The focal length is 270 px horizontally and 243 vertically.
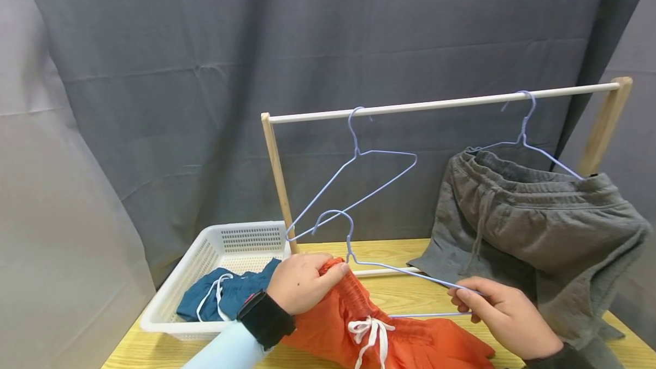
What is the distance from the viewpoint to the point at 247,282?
1.793ft

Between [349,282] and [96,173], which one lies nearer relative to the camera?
[349,282]

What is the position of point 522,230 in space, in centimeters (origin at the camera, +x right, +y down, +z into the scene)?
(34.4, 9.1, 49.4)

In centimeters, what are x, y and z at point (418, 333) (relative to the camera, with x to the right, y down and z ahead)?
(15.8, 28.9, 47.6)

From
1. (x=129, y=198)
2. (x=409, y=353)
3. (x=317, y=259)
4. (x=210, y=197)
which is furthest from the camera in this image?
(x=210, y=197)

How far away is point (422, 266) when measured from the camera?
0.652 meters

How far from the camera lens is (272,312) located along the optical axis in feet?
1.133

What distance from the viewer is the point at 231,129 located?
0.665 metres

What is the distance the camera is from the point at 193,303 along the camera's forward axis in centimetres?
55.8

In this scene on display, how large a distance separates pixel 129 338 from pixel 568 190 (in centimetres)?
89.0

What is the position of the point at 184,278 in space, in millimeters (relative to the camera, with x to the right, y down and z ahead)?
(-339, 246, 612)

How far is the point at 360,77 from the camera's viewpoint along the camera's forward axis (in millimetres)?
621

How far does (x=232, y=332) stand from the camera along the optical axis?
339 mm

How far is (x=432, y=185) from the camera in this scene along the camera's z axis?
2.389 feet

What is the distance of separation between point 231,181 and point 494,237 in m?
0.646

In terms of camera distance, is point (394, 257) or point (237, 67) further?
point (394, 257)

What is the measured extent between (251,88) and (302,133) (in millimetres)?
175

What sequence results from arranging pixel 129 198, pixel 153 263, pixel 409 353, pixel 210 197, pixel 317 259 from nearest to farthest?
pixel 317 259, pixel 409 353, pixel 129 198, pixel 153 263, pixel 210 197

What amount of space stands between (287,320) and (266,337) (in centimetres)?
3.4

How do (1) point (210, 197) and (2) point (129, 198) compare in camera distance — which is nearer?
(2) point (129, 198)

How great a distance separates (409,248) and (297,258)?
1.494ft

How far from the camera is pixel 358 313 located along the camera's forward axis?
41.0 centimetres

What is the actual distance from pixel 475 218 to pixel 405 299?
10.15 inches
